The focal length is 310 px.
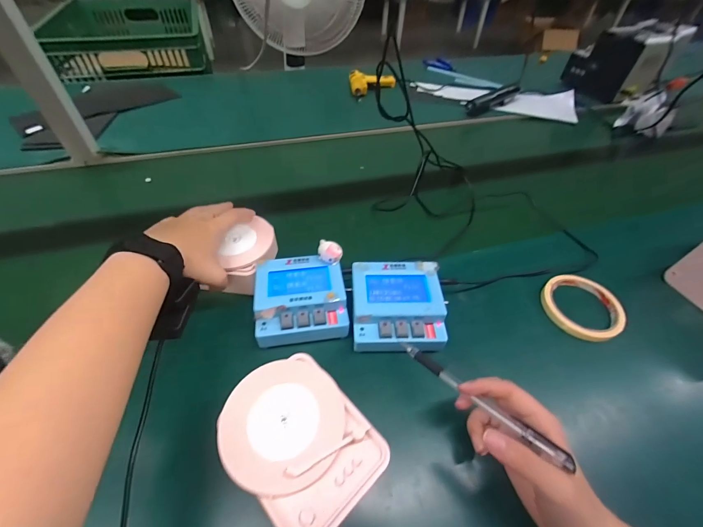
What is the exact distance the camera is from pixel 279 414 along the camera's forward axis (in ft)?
0.88

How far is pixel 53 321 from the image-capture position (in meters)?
0.21

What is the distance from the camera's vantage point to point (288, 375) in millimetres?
288

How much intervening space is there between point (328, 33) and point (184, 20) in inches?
30.52

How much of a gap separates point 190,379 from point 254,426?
13.2 centimetres

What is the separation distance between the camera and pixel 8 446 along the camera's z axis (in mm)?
151

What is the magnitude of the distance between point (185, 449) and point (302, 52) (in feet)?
4.12

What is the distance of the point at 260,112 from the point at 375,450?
36.14 inches

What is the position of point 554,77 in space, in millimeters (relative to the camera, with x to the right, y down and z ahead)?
(682, -626, 1062)

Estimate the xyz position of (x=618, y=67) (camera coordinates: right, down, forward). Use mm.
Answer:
(708, -520, 838)

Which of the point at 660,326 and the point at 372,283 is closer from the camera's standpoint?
the point at 372,283

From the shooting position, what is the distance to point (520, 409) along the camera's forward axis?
0.829 feet

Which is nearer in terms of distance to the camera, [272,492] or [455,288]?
[272,492]

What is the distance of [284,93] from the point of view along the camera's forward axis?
0.89 m

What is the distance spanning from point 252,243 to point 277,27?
106.7 cm

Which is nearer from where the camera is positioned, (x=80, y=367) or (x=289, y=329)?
(x=80, y=367)

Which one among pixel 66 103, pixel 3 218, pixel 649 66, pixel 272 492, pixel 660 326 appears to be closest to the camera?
pixel 272 492

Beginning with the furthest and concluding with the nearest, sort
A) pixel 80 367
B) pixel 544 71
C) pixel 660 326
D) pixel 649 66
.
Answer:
pixel 544 71 → pixel 649 66 → pixel 660 326 → pixel 80 367

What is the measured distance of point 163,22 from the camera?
4.453 ft

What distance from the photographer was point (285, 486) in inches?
9.32

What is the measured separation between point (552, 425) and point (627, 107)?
35.98 inches

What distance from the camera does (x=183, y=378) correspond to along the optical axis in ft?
1.13

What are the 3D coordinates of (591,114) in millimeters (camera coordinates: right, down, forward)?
(626, -388, 823)
